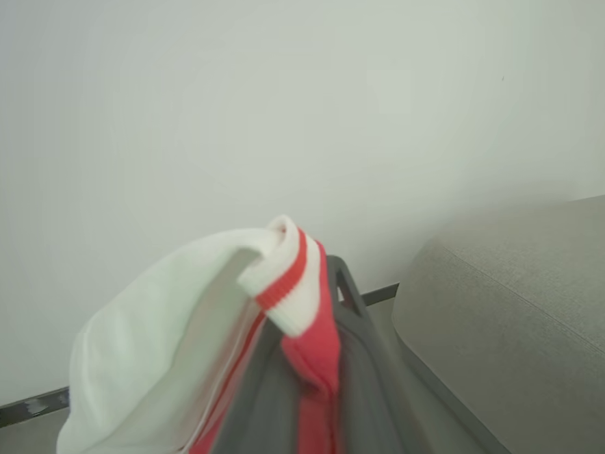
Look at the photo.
does the spot at pixel 142,172 exceed 0.2 metres in distance from the camera
yes
What distance separates the spot at pixel 443,300 from the camera?
0.564 metres
Checking: how far is the spot at pixel 430,147 from my camera right now?
0.759 metres
